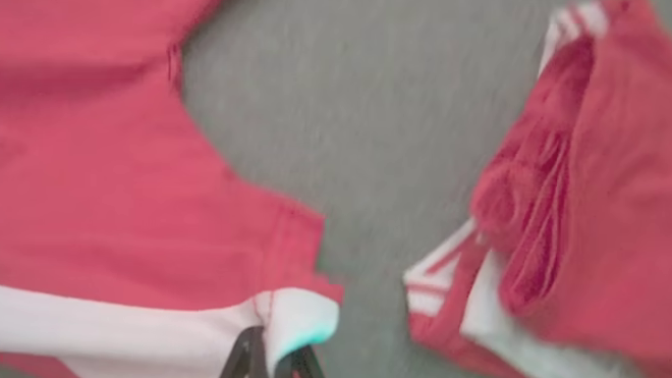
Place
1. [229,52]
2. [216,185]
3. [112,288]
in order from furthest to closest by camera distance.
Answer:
[229,52], [216,185], [112,288]

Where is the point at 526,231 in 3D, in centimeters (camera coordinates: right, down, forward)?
(6.7, 1.6, 18.9)

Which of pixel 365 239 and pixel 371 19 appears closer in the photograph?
pixel 365 239

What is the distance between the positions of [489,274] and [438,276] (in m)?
0.02

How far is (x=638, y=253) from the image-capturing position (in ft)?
0.62

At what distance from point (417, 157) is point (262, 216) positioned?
0.08m

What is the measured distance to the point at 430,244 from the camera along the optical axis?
219mm

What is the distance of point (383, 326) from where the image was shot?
0.20m

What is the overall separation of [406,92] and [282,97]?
0.06 m

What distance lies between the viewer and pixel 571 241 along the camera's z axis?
178 mm

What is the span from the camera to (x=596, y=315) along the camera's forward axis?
18.0 centimetres

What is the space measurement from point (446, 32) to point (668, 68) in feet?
0.30

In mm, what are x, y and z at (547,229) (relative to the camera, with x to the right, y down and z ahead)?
(74, 15, 188)

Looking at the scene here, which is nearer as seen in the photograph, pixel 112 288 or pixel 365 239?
pixel 112 288

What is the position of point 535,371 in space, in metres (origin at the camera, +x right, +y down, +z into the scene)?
(0.076, 0.069, 0.193)

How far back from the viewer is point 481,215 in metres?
0.20

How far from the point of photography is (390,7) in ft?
0.85

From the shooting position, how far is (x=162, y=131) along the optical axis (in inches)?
8.06

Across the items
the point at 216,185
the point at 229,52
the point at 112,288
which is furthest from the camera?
the point at 229,52

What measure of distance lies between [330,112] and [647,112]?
0.12 metres

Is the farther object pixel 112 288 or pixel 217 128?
pixel 217 128

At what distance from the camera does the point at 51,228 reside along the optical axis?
0.568ft

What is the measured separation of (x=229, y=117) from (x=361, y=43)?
7.0cm
